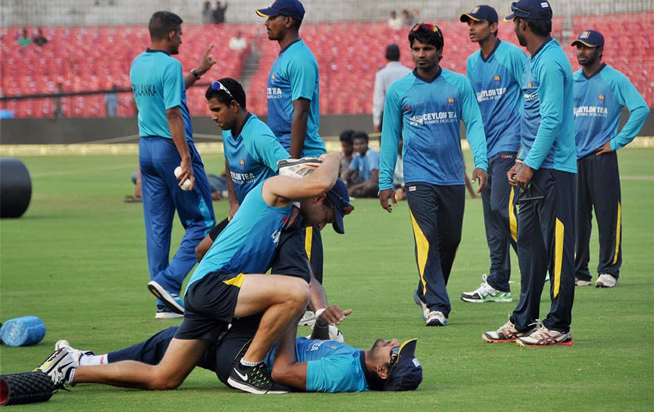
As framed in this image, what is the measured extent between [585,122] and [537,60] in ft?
23.0

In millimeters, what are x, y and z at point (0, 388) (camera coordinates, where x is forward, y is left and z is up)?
(11539, 1757, -979)

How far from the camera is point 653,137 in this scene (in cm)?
6844

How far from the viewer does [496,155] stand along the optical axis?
62.8ft

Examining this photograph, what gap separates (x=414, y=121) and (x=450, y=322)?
165 cm

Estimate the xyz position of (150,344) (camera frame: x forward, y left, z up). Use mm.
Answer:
(12664, 1040, -816)

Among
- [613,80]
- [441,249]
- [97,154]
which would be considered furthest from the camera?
[97,154]

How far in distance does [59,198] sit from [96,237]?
12.8m

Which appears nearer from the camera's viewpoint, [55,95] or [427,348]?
[427,348]

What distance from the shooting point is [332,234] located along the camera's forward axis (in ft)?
102

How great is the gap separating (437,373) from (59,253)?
14.5 meters

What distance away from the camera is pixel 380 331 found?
16234mm

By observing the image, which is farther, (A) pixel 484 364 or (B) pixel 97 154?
(B) pixel 97 154

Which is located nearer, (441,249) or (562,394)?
(562,394)

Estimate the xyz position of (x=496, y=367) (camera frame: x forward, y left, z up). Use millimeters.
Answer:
(13352, -1056, -1007)

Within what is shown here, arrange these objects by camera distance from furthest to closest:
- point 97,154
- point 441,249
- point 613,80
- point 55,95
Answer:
point 97,154 > point 55,95 > point 613,80 > point 441,249

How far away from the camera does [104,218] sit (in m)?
35.7

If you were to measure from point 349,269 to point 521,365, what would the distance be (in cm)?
1014

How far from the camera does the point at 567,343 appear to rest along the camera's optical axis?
14.7 metres

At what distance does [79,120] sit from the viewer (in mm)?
74812

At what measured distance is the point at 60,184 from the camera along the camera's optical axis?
4884cm

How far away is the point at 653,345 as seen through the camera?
574 inches

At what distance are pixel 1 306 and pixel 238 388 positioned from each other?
24.3 feet
